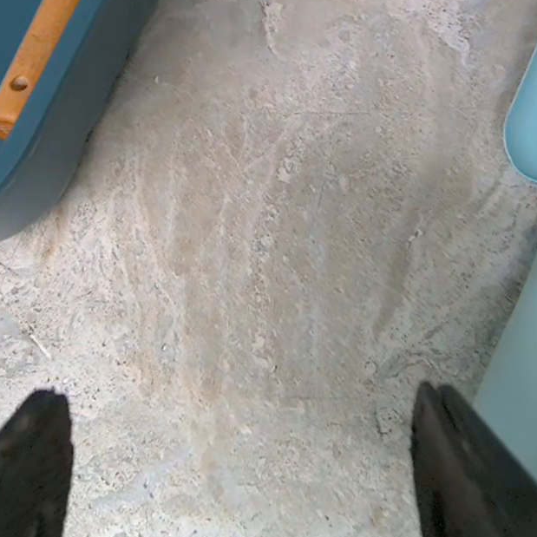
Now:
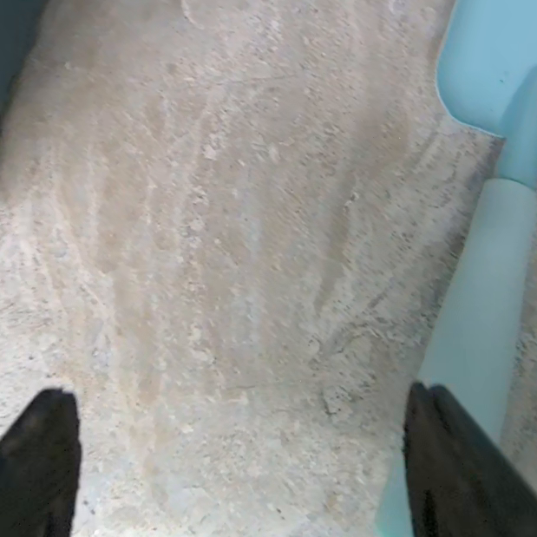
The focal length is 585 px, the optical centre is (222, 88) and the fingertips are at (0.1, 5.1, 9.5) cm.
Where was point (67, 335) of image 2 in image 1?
[138, 328]
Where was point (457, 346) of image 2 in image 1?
[508, 385]
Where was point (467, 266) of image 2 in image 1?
[522, 312]
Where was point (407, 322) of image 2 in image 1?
[460, 357]
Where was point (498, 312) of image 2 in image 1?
out of view
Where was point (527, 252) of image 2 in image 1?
out of view
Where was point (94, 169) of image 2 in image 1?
[174, 178]
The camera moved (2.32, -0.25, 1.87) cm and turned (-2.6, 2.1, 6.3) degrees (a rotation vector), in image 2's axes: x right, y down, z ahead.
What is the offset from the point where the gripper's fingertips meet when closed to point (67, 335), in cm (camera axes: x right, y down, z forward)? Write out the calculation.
Match in image 1: (138, 328)
Lens distortion: small
With the camera's turn undone = (138, 328) rotated by (2.6, -2.1, -6.3) degrees = (143, 307)
Parallax in x = 143 - 67 = 76 px
Pixels from centre = 143 - 222 = -79 px
Depth = (focal length · move right - pixels from centre · move ahead) / parallax = (585 · 2.32 - (-79) · 1.87) / 76 = (1357.2 - (-147.73)) / 76 = 1504.93 / 76 = 19.8 cm
Right of the camera ≈ -5.3 cm
Down from the camera ≈ 7.8 cm
Offset = (right, down, depth) - fingertips = (-5.3, 7.8, 19.8) - (0.1, 5.1, 9.5) = (-5.4, 2.7, 10.3) cm
Between the fingers? no
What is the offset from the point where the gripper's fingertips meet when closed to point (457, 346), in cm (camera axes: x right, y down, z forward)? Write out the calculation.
Match in image 1: (508, 385)
Lens distortion: small
With the camera's turn undone = (508, 385) rotated by (2.6, -2.1, -6.3) degrees = (505, 317)
Parallax in x = 505 - 457 = 48 px
Pixels from centre = 505 - 222 = 283 px
Depth = (focal length · move right - pixels from centre · move ahead) / parallax = (585 · 2.32 - 283 · 1.87) / 48 = (1357.2 - 529.21) / 48 = 827.99 / 48 = 17.2 cm
Right of the camera ≈ 6.9 cm
Down from the camera ≈ 7.1 cm
Offset = (right, down, depth) - fingertips = (6.9, 7.1, 17.2) - (0.1, 5.1, 9.5) = (6.8, 2.0, 7.7) cm
Between the fingers? no
